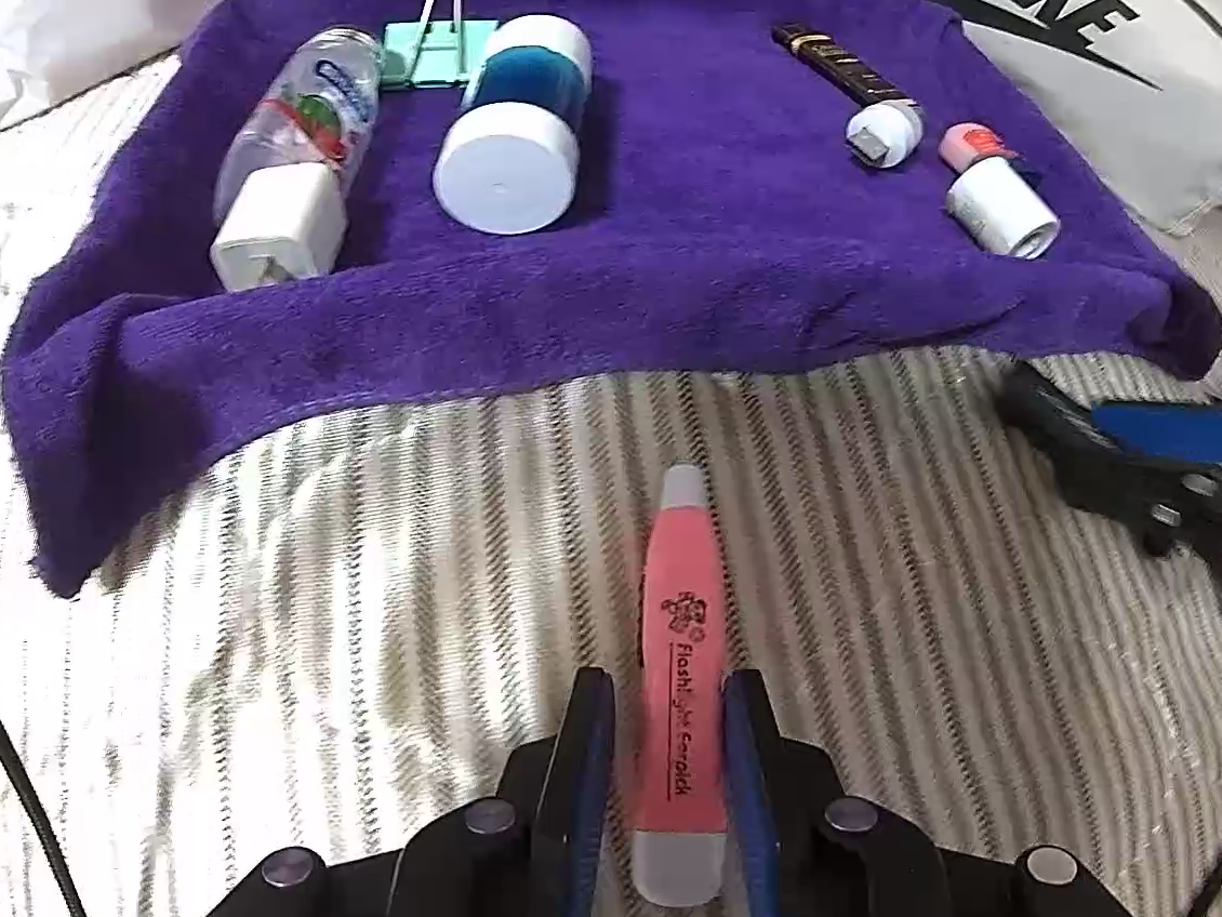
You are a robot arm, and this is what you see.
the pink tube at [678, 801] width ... 14 mm
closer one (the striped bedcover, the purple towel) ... The striped bedcover
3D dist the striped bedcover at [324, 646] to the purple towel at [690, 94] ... 219 mm
